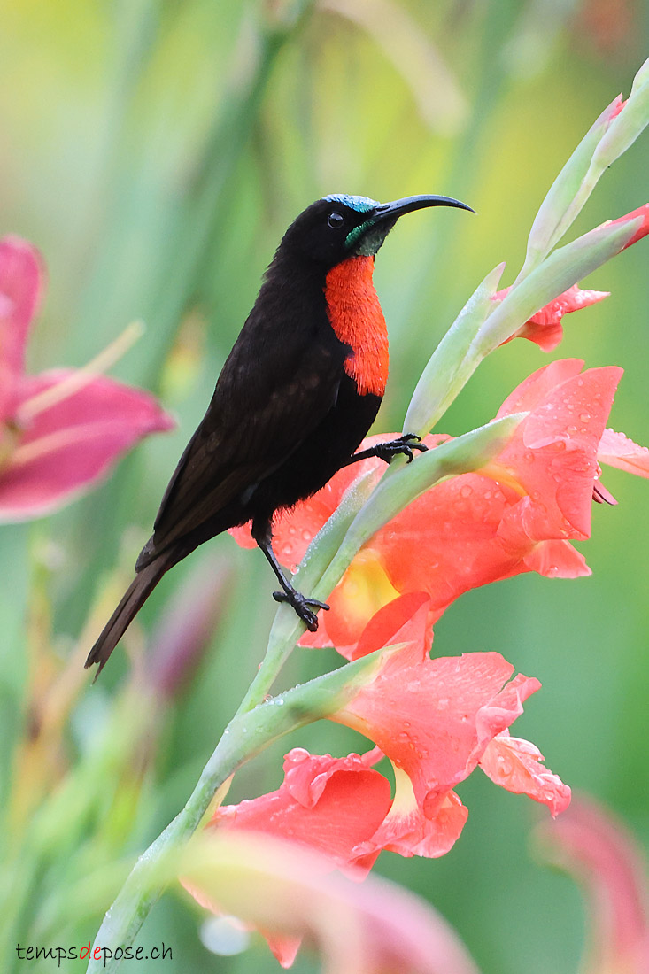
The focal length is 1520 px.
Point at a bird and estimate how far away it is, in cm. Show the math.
Position in the image: (283, 399)
Edge pixels: (96, 672), (405, 197)
Size in the image = sqrt((405 - 96)**2 + (672 - 197)**2) = 567 px
Physical size ~ 14.5 cm
Distance = focal length * physical size / size in the image = 1520 * 14.5 / 567 = 38.9 cm
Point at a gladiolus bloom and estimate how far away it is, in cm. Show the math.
Position in the image: (475, 508)
Edge pixels: (303, 637), (619, 377)
Size in the image = sqrt((619 - 303)**2 + (637 - 377)**2) = 409 px
Physical size ~ 8.2 cm
Distance = focal length * physical size / size in the image = 1520 * 8.2 / 409 = 30.5 cm
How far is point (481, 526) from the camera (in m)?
0.306
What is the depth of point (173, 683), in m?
0.373
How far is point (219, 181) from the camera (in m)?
0.438
